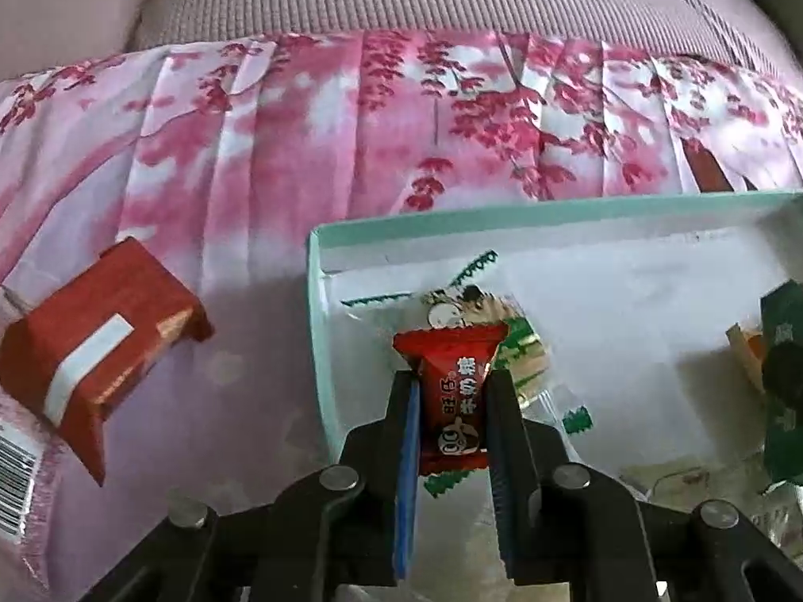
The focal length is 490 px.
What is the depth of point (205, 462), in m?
0.142
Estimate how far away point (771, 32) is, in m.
0.457
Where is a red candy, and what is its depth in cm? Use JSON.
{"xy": [450, 361], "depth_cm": 11.2}
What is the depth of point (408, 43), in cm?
28.3
